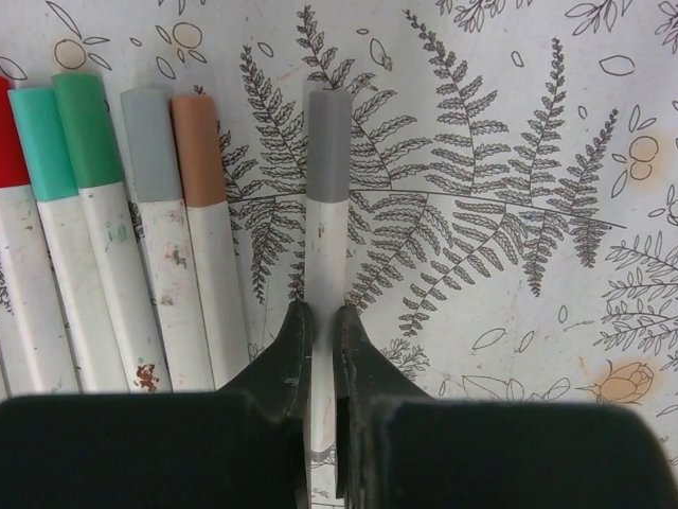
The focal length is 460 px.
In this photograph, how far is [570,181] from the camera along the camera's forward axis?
144 mm

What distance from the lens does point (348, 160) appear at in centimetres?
13.4

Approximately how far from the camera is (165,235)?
13.2cm

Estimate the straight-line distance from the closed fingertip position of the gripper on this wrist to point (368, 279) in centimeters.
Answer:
1.8

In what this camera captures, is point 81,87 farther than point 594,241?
No

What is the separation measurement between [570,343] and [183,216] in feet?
0.445

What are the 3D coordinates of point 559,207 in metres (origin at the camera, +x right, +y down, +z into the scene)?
(0.070, -0.015, 0.146)

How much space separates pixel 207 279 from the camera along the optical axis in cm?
13.7

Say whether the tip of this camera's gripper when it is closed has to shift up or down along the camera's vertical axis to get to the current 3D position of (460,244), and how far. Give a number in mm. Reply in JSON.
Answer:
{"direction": "up", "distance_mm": 23}

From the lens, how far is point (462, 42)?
131mm

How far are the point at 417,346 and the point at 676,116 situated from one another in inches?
4.18

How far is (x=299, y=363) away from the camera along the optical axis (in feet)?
0.311

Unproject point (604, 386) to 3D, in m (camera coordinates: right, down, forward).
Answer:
(0.096, 0.048, 0.166)

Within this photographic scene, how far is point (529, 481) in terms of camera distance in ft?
0.102

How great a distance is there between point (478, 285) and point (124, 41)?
0.130 meters

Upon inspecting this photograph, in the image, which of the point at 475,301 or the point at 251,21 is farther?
the point at 475,301

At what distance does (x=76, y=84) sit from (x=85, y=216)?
0.122 feet

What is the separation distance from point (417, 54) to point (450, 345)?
94 mm

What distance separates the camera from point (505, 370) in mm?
163

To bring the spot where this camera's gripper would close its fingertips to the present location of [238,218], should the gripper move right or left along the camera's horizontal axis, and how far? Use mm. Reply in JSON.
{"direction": "left", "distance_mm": 27}

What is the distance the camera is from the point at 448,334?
0.158 m

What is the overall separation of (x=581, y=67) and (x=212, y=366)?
144mm

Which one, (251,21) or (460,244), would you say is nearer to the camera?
(251,21)

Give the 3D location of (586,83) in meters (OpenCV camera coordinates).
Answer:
(0.072, -0.050, 0.135)

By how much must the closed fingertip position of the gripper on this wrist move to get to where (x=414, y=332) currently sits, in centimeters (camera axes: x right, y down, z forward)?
(3.0, 0.7, 0.8)
